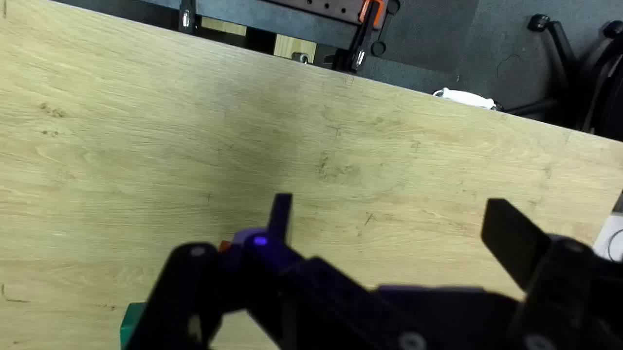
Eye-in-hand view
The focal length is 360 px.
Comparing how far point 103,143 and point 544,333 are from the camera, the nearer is point 544,333.
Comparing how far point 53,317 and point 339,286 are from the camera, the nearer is point 339,286.
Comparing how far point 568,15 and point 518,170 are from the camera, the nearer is point 518,170.
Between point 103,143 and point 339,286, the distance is 44.8 cm.
